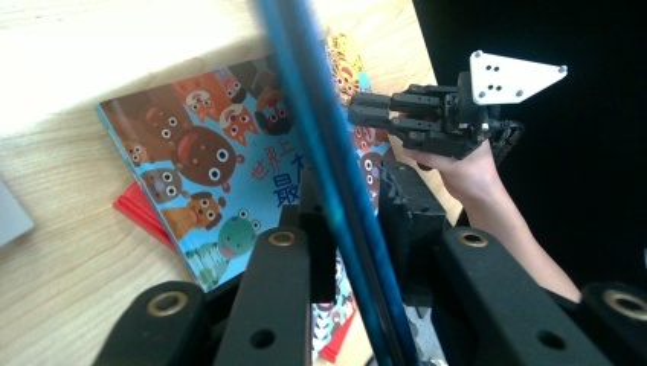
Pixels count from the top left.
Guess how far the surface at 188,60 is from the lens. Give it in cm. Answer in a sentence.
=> I'd estimate 25.9 centimetres.
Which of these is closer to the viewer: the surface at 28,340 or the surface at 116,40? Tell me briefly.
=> The surface at 28,340, by the look of it.
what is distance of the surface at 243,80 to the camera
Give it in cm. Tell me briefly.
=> Looks like 26.7 centimetres.
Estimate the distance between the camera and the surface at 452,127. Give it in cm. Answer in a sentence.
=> I'd say 32.0 centimetres.
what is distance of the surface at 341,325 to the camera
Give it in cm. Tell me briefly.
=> Roughly 32.6 centimetres from the viewpoint.
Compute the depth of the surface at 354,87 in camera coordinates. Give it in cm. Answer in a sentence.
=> It's about 36.3 centimetres away.
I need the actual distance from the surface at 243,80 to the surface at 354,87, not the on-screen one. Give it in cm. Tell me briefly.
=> Estimated: 13.9 centimetres.
